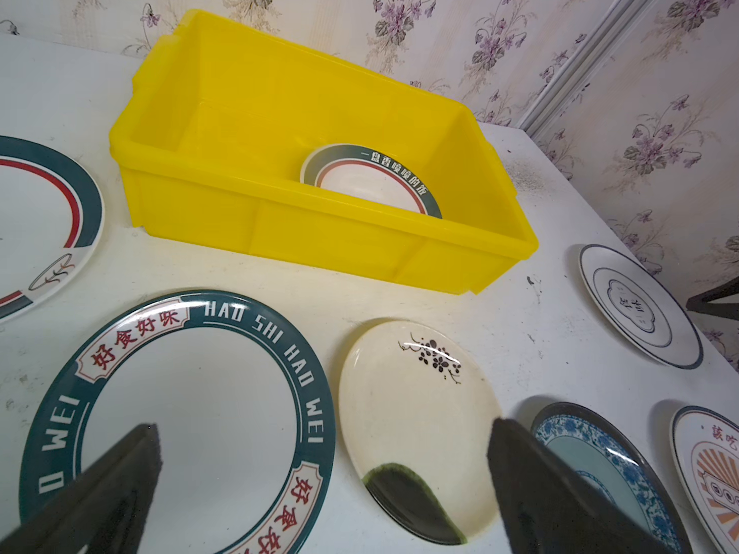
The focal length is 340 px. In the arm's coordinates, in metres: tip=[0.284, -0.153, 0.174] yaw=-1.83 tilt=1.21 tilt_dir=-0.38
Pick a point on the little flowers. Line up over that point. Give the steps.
Little flowers: pixel (421, 421)
Where the gripper would land: (246, 514)
Gap right in the image ≈ 0.136 m
Gap up in the image ≈ 0.062 m
Image right, in the arm's axes = (cos(yaw), sin(yaw)) = (cos(-1.83), sin(-1.83)) = (-0.256, -0.967)
Image up, in the arm's axes = (-sin(yaw), cos(yaw)) = (0.967, -0.256)
Move = gap right · image right + gap up · image up = 0.136 · (-0.256, -0.967) + 0.062 · (0.967, -0.256) = (0.025, -0.147) m
New position = tip + move = (0.284, -0.153) + (0.025, -0.147) = (0.309, -0.300) m
Distance to move = √(0.025² + (-0.147)²) = 0.149 m
Lined up before the move (within 0.02 m)? 0.149 ≥ 0.02, so no
